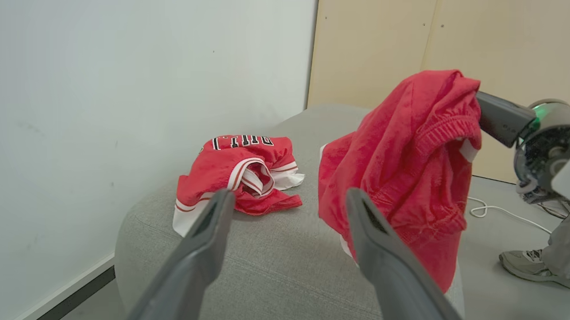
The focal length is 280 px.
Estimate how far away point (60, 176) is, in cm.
55.0
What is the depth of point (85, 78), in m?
0.55
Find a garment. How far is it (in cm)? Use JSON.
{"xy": [403, 159], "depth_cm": 20.7}
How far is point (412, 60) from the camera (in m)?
1.37
